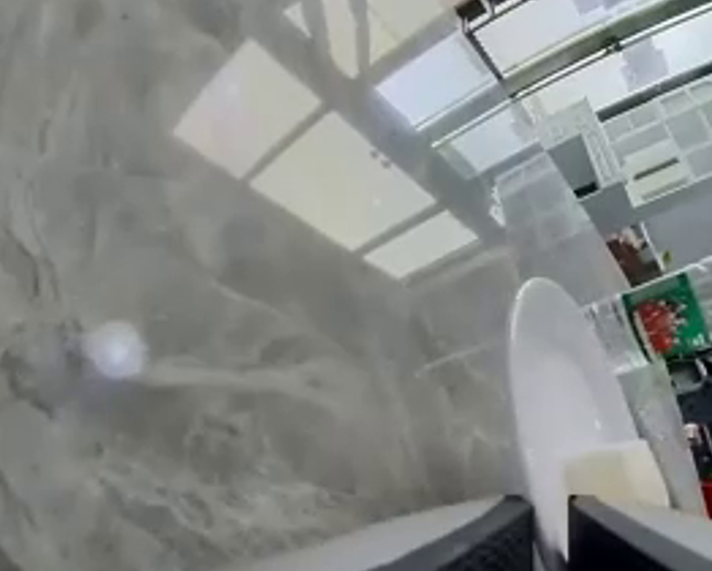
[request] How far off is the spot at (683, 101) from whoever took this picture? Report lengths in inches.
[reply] 96.5 inches
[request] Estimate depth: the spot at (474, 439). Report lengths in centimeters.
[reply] 19.0 centimeters
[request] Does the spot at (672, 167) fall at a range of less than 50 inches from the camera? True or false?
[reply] false
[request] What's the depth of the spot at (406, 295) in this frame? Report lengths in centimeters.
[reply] 20.2 centimeters
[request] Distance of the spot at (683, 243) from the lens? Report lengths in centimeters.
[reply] 382.6 centimeters
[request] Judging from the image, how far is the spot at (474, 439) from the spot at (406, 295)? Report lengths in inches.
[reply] 3.1 inches
